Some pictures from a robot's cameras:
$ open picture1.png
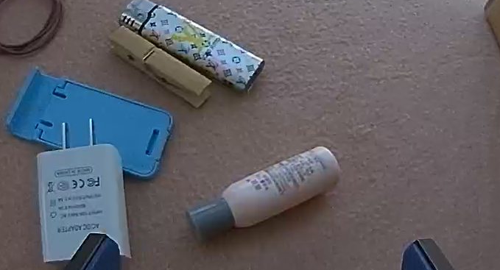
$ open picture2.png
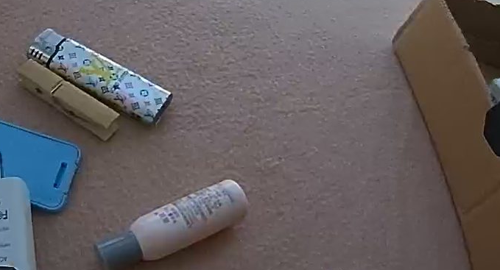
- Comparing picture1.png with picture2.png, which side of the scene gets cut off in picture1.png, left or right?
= right
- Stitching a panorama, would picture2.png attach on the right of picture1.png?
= yes
